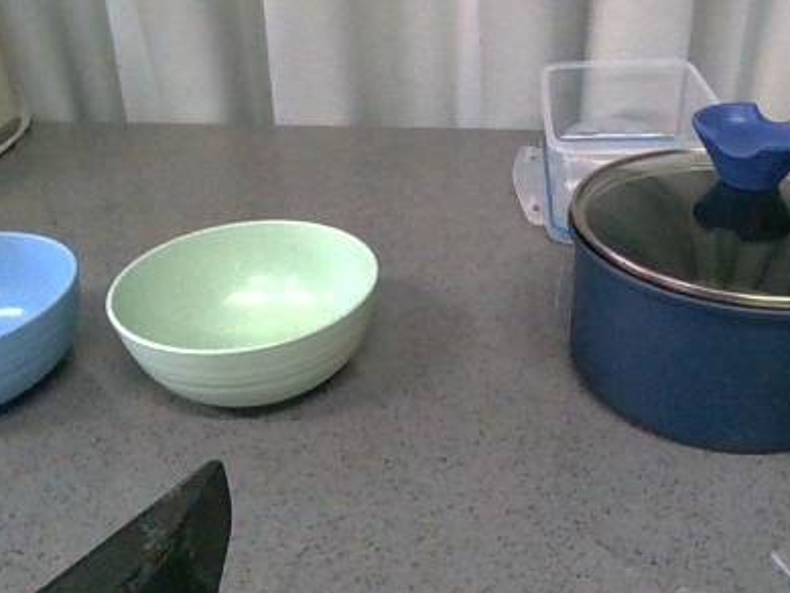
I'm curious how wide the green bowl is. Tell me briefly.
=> 125 millimetres wide.
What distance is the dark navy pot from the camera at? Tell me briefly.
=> Looks like 327 millimetres.
